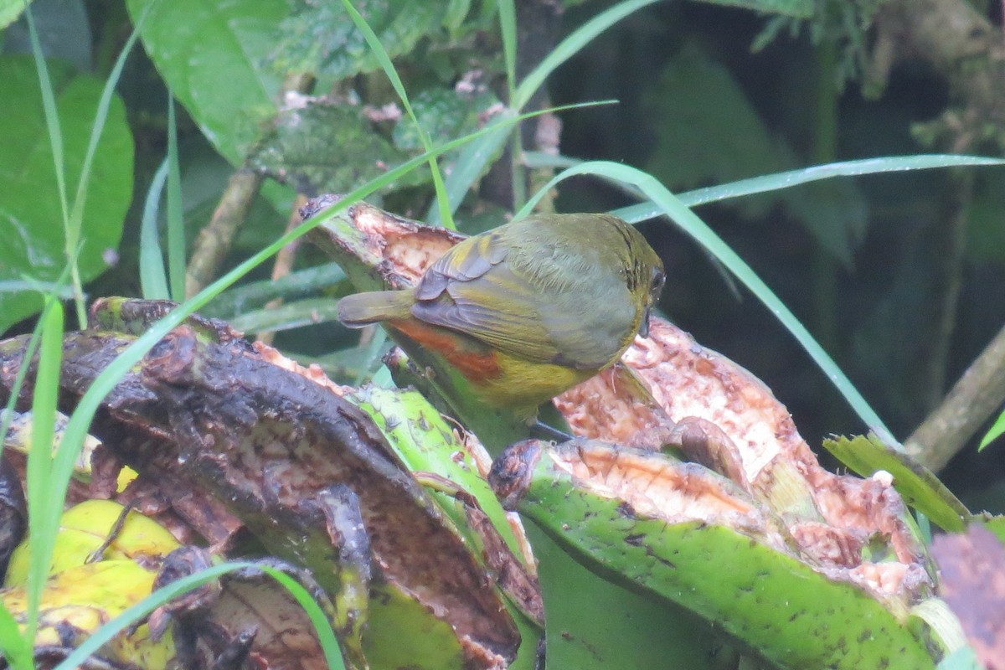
**what is distance of the decaying banana peel near (708,436) to the camera
A. 7.6 inches
B. 15.7 inches
C. 1.8 inches
D. 3.7 inches**
B. 15.7 inches

**Which lies at the greater depth: the point at (419,431) or the point at (285,448)?
A. the point at (285,448)
B. the point at (419,431)**
B. the point at (419,431)

**depth of the point at (872,548)
A. 15.7 inches
B. 1.6 inches
C. 7.4 inches
D. 3.5 inches**
A. 15.7 inches

